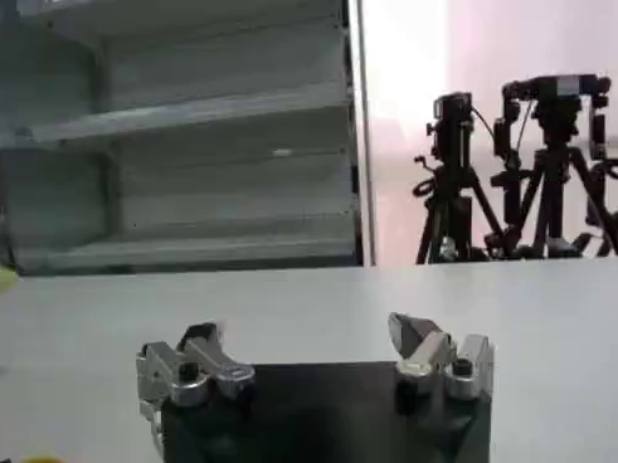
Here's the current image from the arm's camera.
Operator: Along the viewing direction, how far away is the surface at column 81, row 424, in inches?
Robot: Somewhere near 10.7 inches.
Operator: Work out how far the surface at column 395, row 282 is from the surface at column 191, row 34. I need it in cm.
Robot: Close to 126.3 centimetres.
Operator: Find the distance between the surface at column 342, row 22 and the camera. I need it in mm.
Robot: Somewhere near 1251 millimetres.
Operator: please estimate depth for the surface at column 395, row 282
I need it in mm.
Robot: Somewhere near 506 millimetres.
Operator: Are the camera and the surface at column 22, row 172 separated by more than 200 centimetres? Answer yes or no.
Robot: No
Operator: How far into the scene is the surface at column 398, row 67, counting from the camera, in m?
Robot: Somewhere near 1.470 metres.
